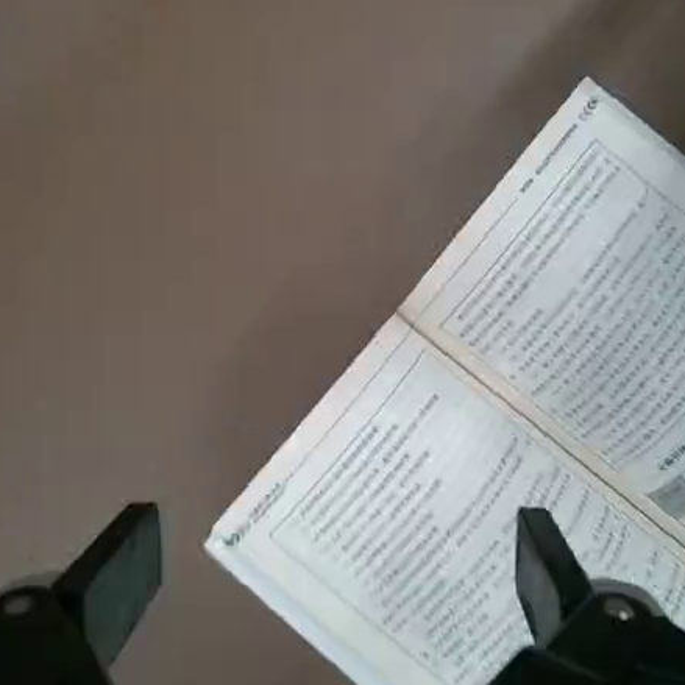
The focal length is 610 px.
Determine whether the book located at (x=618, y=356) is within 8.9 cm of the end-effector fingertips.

No.

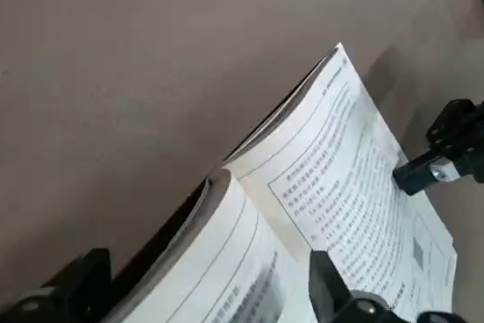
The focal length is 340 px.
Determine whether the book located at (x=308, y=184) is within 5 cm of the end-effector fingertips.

No.

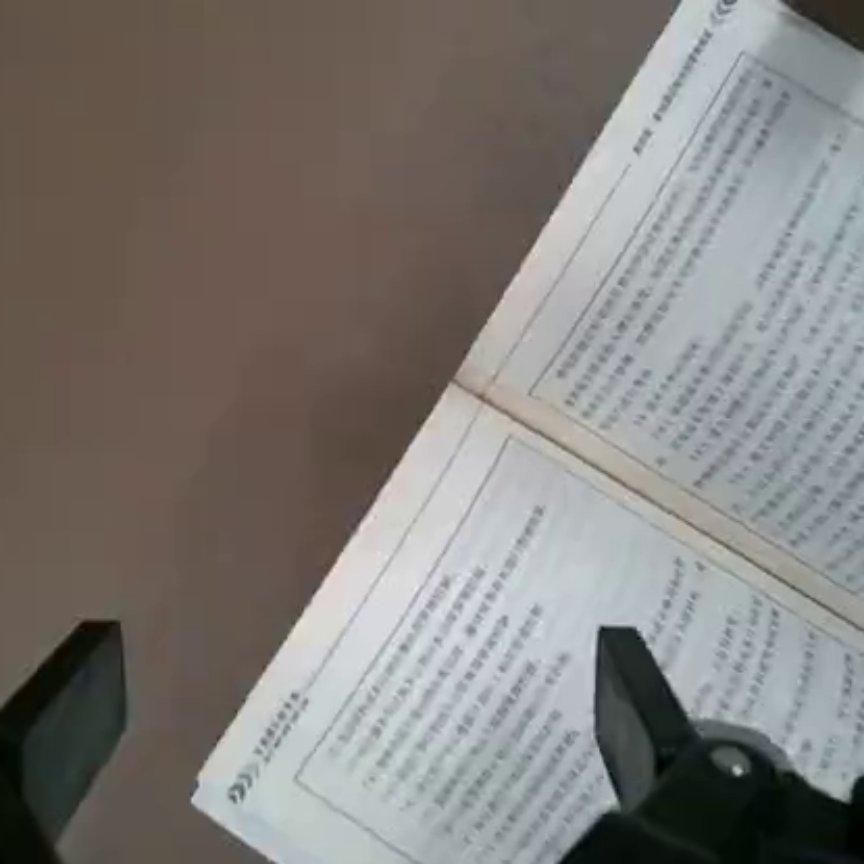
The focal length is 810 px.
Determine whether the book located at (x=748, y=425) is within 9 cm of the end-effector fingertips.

No.

